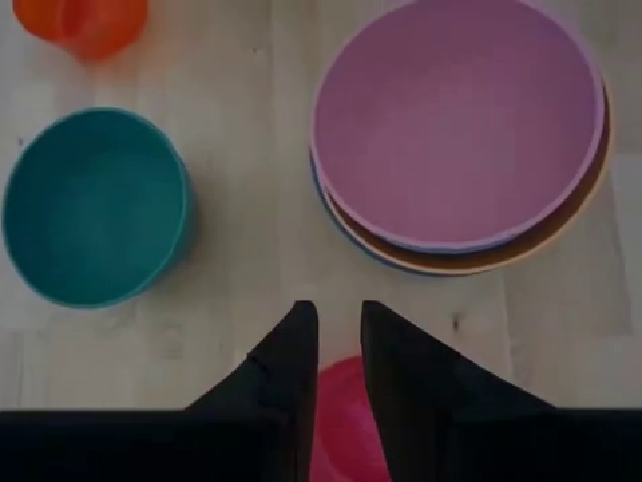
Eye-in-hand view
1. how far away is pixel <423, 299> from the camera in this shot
It's about 34.2 cm away.
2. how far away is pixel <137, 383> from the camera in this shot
It's about 35.9 cm away.
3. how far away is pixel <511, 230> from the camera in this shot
It's about 22.8 cm away.
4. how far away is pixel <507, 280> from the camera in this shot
It's about 33.7 cm away.
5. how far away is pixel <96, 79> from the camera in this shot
It's about 40.4 cm away.
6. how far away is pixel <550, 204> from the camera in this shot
It's about 22.3 cm away.
